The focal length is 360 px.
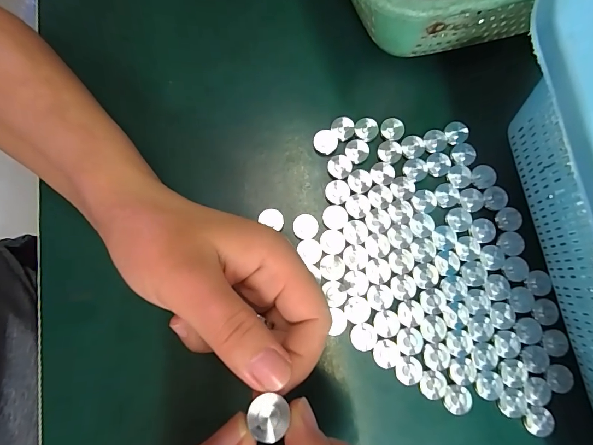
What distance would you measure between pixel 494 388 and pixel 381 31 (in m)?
0.222

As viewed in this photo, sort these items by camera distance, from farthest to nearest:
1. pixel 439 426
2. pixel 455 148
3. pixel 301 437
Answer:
pixel 455 148 > pixel 439 426 > pixel 301 437

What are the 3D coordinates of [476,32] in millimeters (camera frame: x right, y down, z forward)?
(110, -116, 213)

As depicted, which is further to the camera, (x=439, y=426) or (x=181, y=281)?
(x=439, y=426)

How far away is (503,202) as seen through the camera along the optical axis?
219 mm

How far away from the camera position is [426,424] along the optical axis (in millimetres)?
197

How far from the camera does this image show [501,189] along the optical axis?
0.719 feet

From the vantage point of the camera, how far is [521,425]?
19.5 cm

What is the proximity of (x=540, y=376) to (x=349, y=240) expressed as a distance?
0.437 ft

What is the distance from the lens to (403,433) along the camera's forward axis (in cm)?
19.6

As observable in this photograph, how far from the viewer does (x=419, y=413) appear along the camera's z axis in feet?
0.648

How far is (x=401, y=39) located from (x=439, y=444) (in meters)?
0.236

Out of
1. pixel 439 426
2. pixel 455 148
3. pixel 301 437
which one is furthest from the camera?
pixel 455 148

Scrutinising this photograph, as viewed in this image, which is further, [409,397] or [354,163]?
[354,163]

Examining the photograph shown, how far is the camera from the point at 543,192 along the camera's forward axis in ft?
0.668

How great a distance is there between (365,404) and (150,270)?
0.144 metres

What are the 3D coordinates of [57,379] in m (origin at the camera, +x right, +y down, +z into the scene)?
(-0.138, 0.091, 0.211)

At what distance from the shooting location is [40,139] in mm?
170

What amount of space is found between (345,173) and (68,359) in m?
0.200

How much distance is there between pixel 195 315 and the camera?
0.124 metres

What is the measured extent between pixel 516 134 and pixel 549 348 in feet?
0.419

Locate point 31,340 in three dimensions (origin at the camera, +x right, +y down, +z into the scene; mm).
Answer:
(-191, 85, 265)

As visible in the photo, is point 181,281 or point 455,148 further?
point 455,148
